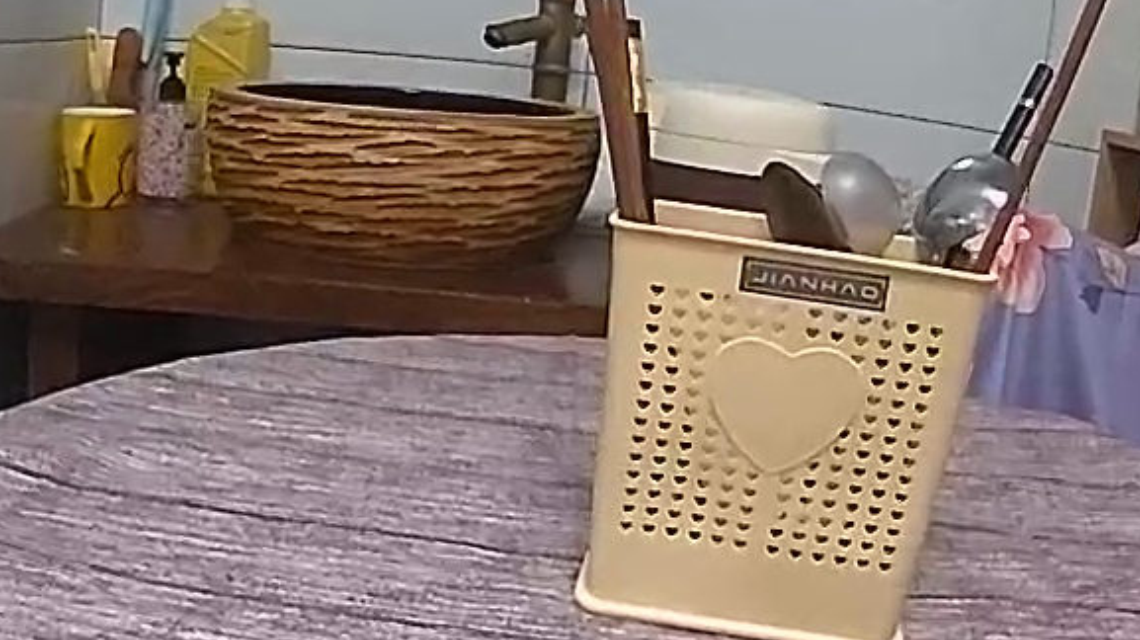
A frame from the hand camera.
> Tell me the distance from the viewpoint to the cream perforated utensil holder at 783,392. Answer in inches. A rough figure will do.
17
> How about the cream perforated utensil holder at 783,392, does it exceed 10 in across?
no
